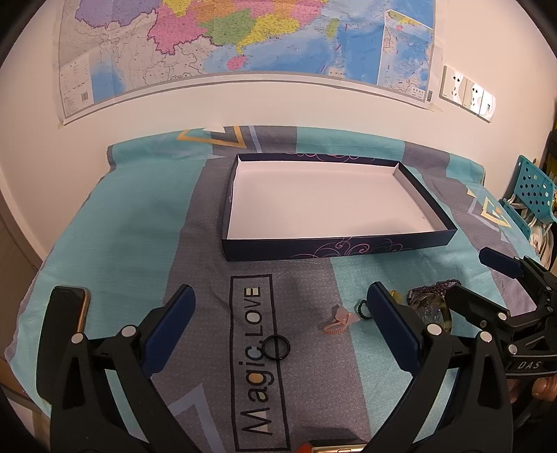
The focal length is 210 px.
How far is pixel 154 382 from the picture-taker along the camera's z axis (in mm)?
113

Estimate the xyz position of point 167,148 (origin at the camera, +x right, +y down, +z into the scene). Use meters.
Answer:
(-0.234, -0.158, 0.381)

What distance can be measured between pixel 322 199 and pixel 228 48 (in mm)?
322

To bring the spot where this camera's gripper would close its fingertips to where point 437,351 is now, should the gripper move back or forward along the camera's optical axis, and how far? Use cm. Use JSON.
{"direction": "back", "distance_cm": 8.2}

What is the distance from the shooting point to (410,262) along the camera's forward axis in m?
0.217

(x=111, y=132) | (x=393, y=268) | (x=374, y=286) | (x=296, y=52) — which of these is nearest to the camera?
(x=374, y=286)

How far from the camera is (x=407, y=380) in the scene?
0.399 ft

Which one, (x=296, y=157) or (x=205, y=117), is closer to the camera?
(x=296, y=157)

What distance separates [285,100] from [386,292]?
1.264 ft

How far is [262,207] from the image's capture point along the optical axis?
0.895 ft

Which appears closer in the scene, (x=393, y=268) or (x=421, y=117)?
(x=393, y=268)

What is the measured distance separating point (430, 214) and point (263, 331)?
0.288m

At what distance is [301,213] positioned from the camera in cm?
26.8

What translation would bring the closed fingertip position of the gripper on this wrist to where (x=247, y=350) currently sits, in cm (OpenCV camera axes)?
(-2.6, 6.4, 1.6)

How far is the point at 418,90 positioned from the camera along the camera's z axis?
33.0cm

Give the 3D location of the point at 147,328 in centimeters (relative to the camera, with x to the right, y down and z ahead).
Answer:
(-5.3, 4.1, 6.6)

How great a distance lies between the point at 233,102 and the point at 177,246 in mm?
296

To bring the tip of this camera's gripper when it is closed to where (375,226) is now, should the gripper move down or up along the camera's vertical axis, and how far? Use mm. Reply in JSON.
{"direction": "up", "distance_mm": 33}

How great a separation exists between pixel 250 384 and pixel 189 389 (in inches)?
1.90

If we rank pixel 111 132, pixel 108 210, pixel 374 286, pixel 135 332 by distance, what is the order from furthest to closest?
pixel 111 132, pixel 108 210, pixel 374 286, pixel 135 332

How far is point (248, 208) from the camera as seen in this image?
0.270 m

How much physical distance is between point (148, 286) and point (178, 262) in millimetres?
43

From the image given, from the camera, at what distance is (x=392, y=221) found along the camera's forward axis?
0.878ft

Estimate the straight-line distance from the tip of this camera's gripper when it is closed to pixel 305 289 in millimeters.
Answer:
71

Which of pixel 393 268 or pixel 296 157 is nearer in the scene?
pixel 393 268

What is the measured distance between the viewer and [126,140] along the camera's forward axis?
373 mm

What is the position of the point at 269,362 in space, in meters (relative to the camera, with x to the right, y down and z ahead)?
(-0.008, 0.107, 0.141)
